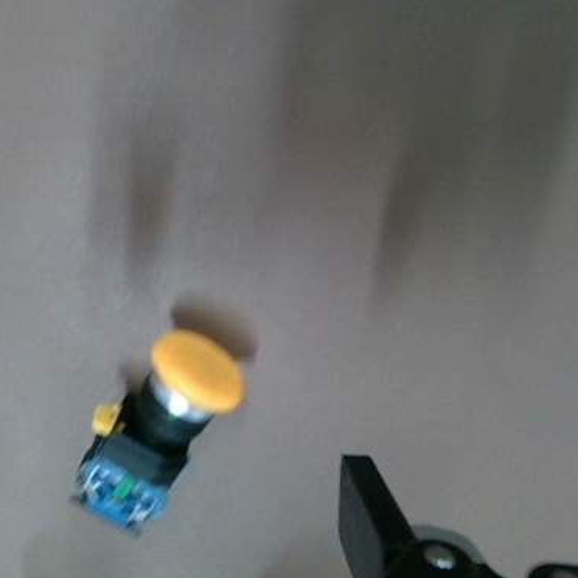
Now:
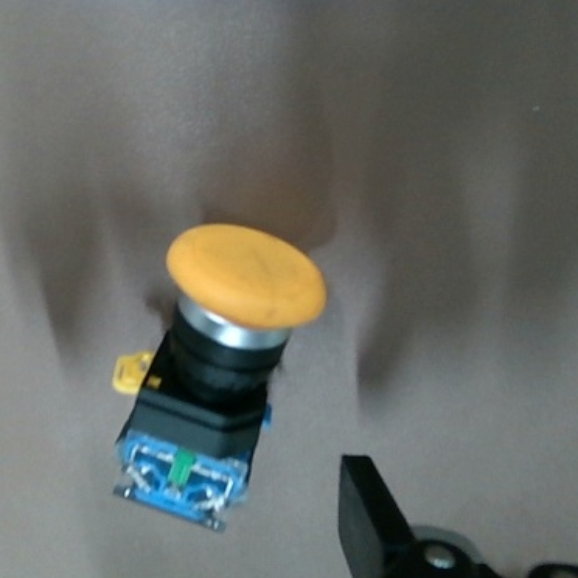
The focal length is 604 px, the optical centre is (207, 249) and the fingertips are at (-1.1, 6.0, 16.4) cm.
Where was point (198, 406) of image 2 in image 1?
[148, 447]
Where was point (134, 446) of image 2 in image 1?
[95, 467]
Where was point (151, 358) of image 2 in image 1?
[119, 409]
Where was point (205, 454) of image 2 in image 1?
[145, 480]
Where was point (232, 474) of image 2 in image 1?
[157, 497]
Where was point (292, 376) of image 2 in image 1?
[205, 437]
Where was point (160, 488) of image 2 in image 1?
[104, 500]
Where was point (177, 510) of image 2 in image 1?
[111, 518]
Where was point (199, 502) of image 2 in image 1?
[128, 514]
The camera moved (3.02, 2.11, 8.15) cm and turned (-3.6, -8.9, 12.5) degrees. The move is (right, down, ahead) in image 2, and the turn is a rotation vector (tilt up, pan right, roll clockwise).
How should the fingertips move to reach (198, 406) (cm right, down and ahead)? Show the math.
Same point in image 1: (148, 447)
Lens distortion: small
Corrected for the turn = (148, 447) rotated by (3.6, 8.9, -12.5) degrees = (281, 404)
Shift in x = 281 - 198 = 83 px
Pixels from centre = 281 - 207 = 74 px
Depth = (focal length × move right - pixels from centre × move ahead) / shift = (604 × 3.02 - 74 × 8.15) / 83 = (1824.08 - 603.1) / 83 = 1220.98 / 83 = 14.7 cm
Right of the camera = (x - centre x) × depth / focal length = (198 - 207) × 14.7 / 604 = -0.2 cm
Down from the camera = (y - centre y) × depth / focal length = (406 - 249) × 14.7 / 604 = 3.8 cm
Offset = (right, down, depth) - fingertips = (-0.2, 3.8, 14.7) - (-1.1, 6.0, 16.4) = (0.9, -2.2, -1.7) cm
Between the fingers? no
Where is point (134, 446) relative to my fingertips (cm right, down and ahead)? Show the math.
Same point in image 1: (95, 467)
Lens distortion: small
Corrected for the turn = (95, 467) rotated by (3.6, 8.9, -12.5) degrees = (235, 432)
Shift in x = 235 - 134 = 101 px
Pixels from centre = 235 - 207 = 28 px
Depth = (focal length × move right - pixels from centre × move ahead) / shift = (604 × 3.02 - 28 × 8.15) / 101 = (1824.08 - 228.2) / 101 = 1595.88 / 101 = 15.8 cm
Right of the camera = (x - centre x) × depth / focal length = (134 - 207) × 15.8 / 604 = -1.9 cm
Down from the camera = (y - centre y) × depth / focal length = (446 - 249) × 15.8 / 604 = 5.2 cm
Offset = (right, down, depth) - fingertips = (-1.9, 5.2, 15.8) - (-1.1, 6.0, 16.4) = (-0.8, -0.8, -0.6) cm
Between the fingers? yes
